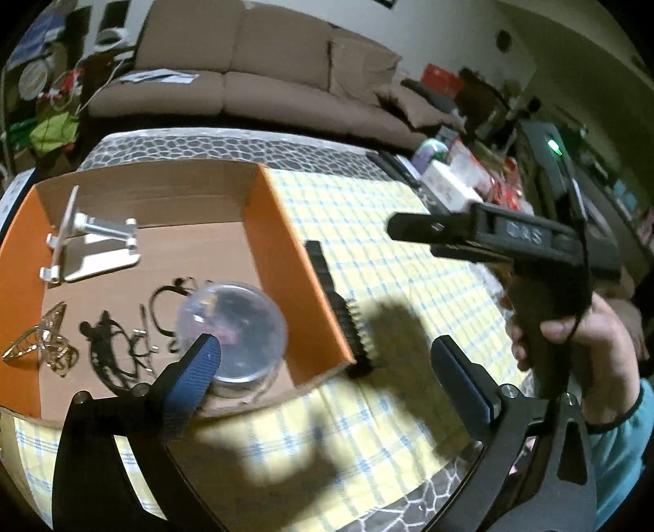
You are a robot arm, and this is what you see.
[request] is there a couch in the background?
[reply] yes, a brown one
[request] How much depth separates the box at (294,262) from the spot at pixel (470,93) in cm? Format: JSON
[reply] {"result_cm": 154.7}
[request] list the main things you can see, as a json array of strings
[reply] ["open box with orange sides", "clear round container", "gold hair clip", "black hair accessories", "white bracket-like object", "black comb-like object", "checkered cloth", "brown couch", "hand holding a black device", "black gripper fingers"]
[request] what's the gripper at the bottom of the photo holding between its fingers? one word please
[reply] nothing
